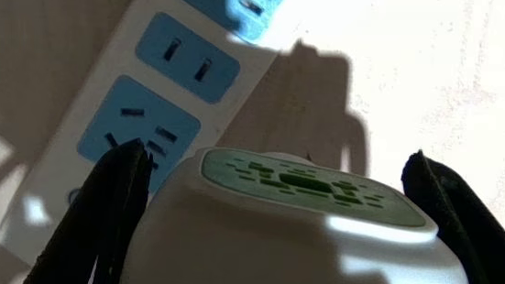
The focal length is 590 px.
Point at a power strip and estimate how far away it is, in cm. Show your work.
Location: (222, 2)
Edge pixels: (114, 33), (239, 108)
Span in pixels = √((239 - 114)² + (108 - 33)²) = 146 px
True span ≈ 5.2 cm
Depth = focal length · true span / span in pixels = 590 · 5.2 / 146 = 21.0 cm
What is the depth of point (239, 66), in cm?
21.3
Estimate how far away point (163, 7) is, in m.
0.207
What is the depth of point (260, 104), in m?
0.245
